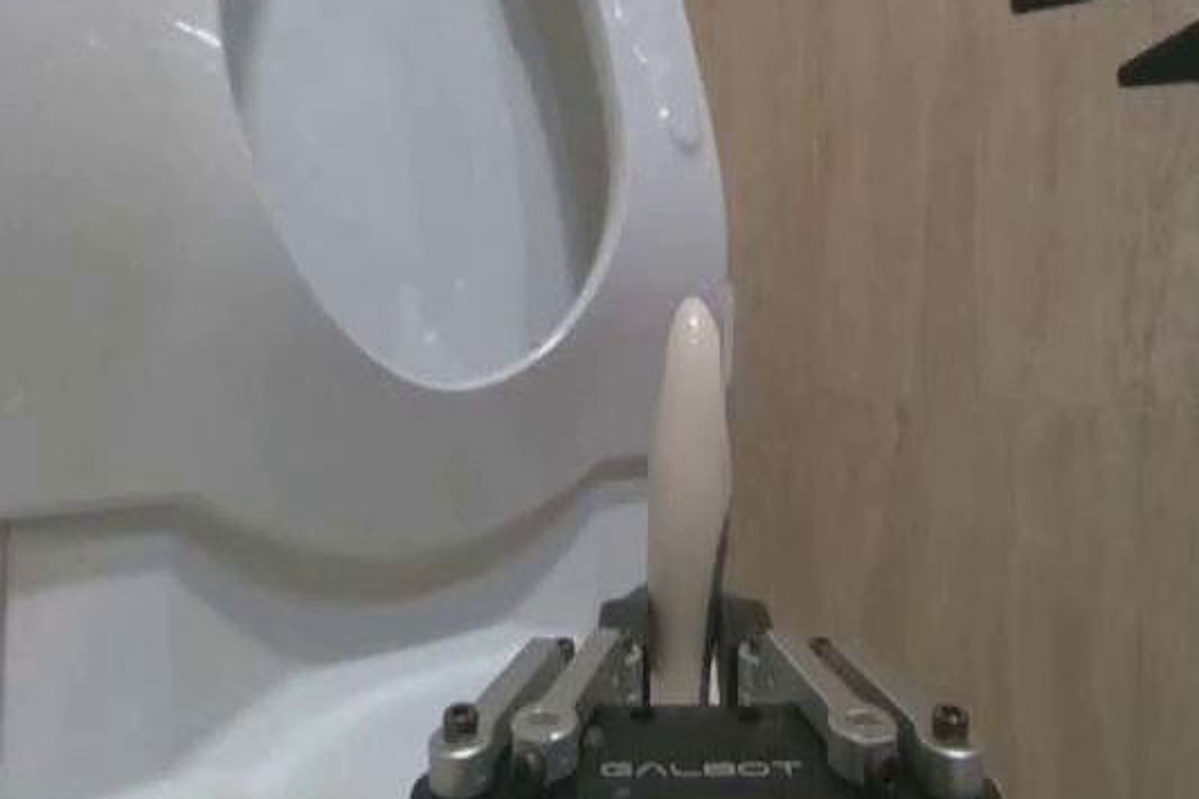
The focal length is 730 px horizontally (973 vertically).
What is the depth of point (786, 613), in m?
0.824
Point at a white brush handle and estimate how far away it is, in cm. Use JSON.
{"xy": [689, 467], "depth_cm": 17.8}
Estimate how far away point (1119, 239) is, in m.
0.586
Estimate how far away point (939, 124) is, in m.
0.697
